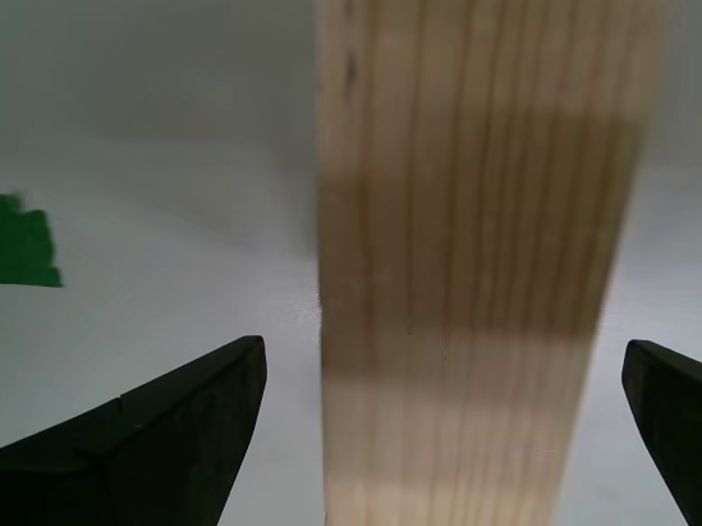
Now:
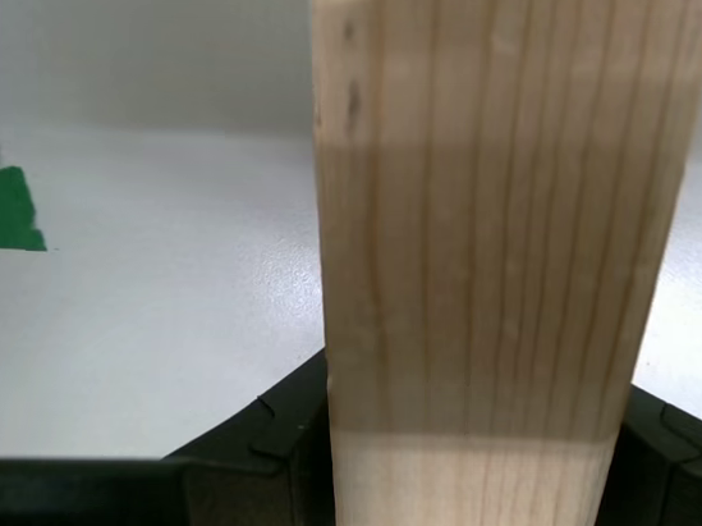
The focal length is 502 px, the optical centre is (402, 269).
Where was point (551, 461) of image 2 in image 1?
moved
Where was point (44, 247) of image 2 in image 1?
[59, 284]
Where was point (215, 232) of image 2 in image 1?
[222, 272]
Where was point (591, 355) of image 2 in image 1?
moved
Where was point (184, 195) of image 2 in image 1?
[195, 238]
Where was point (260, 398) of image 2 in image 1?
on the gripper
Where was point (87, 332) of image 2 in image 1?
[95, 364]
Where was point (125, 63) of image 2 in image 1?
[147, 120]
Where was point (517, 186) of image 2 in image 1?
moved
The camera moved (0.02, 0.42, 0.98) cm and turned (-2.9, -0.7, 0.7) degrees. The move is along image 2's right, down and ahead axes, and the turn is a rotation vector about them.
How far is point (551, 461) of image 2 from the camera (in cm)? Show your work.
Match in image 1: it moved, so can't triangulate
Depth by eye ≈ 7.0 cm
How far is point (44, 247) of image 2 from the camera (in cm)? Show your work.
Match in image 1: (59, 284)
Lens distortion: small
With the camera's turn undone = (59, 284) rotated by (2.9, 0.7, -0.7) degrees = (68, 263)
Shift in x = 68 - 44 = 24 px
Pixels from centre = 68 - 402 = -334 px
Depth = (focal length × move right - pixels from centre × move ahead) / shift = (502 × 0.02 - (-334) × 0.98) / 24 = (10.04 - (-327.32)) / 24 = 337.36 / 24 = 14.1 cm
